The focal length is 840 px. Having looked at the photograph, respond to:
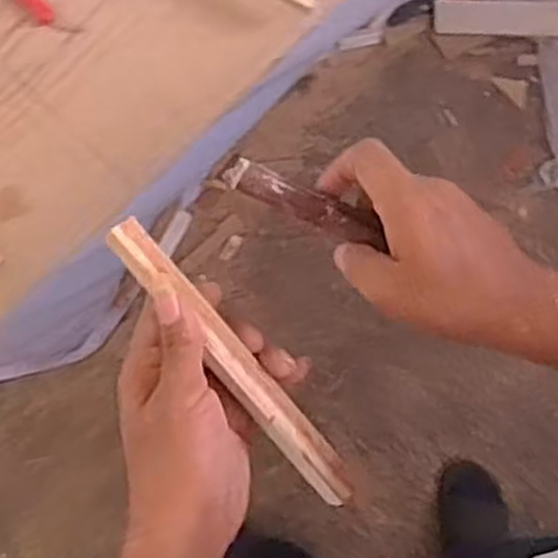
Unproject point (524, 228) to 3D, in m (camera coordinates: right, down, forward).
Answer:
(0.481, -0.098, 1.591)

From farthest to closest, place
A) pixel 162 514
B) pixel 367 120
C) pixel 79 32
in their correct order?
pixel 367 120 > pixel 79 32 > pixel 162 514

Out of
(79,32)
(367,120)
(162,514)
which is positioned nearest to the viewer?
(162,514)

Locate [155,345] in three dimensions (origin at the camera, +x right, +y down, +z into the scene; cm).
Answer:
(-6.8, 3.6, 48.9)

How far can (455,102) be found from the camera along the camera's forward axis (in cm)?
163.4

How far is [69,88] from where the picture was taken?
2.753 feet

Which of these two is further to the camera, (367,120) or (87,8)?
(367,120)

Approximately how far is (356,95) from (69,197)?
3.068 ft

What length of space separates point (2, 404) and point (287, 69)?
2.669 feet

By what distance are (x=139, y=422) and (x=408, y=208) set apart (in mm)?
185

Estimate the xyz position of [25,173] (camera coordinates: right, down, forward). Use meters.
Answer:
(-0.238, -0.102, 0.823)

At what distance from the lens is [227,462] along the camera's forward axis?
47.7 cm

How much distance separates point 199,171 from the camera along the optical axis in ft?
5.214

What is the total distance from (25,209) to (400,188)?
0.481 metres

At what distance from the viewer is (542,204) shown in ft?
5.258

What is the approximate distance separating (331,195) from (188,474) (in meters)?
0.174

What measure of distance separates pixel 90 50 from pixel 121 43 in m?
0.032

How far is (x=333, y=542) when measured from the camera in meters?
1.419

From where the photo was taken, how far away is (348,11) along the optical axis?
1.619 metres

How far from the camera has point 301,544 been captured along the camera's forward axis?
141.8 cm

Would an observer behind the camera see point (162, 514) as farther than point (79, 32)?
No

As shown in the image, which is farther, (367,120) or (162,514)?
(367,120)

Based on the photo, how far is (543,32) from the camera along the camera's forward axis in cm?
162.5
